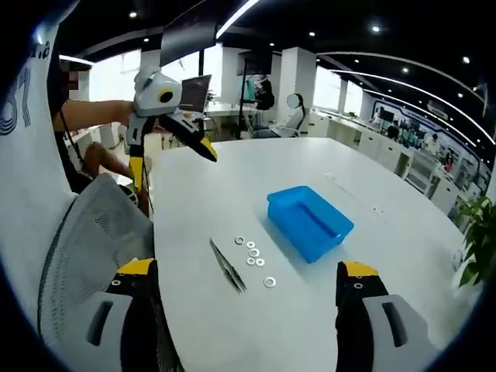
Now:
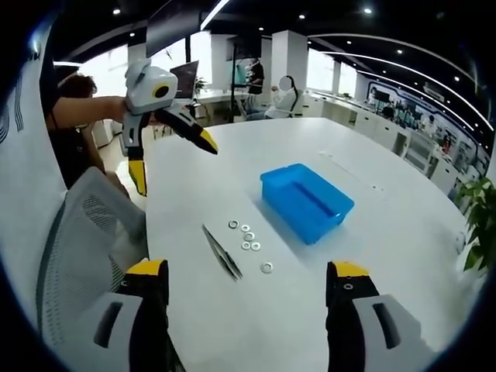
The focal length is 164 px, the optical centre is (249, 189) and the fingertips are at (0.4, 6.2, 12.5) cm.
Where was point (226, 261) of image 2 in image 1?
[232, 274]
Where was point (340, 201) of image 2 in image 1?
[341, 222]
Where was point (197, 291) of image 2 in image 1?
[202, 302]
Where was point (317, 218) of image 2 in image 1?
[319, 238]
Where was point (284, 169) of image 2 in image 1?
[290, 190]
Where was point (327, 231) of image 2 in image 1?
[327, 250]
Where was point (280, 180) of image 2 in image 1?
[285, 200]
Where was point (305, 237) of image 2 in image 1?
[307, 256]
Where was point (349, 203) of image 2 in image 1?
[349, 225]
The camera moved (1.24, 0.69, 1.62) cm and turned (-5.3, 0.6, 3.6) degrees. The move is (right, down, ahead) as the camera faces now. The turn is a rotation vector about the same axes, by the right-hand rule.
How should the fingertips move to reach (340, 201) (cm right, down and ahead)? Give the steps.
Match in image 1: (341, 222)
Lens distortion: too large to triangulate
Depth by eye ≈ 29.8 cm
Right of the camera ≈ 18.6 cm
Down from the camera ≈ 2.3 cm
Offset = (right, down, depth) - fingertips = (18.6, 2.3, 29.8) - (0.4, 6.2, 12.5) = (18.2, -3.9, 17.3) cm
Between the fingers? no
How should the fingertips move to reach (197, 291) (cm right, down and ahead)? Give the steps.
Match in image 1: (202, 302)
Lens distortion: too large to triangulate
Depth by eye ≈ 19.2 cm
Right of the camera ≈ -7.4 cm
Down from the camera ≈ 14.5 cm
Offset = (right, down, depth) - fingertips = (-7.4, 14.5, 19.2) - (0.4, 6.2, 12.5) = (-7.8, 8.3, 6.7) cm
Between the fingers? no
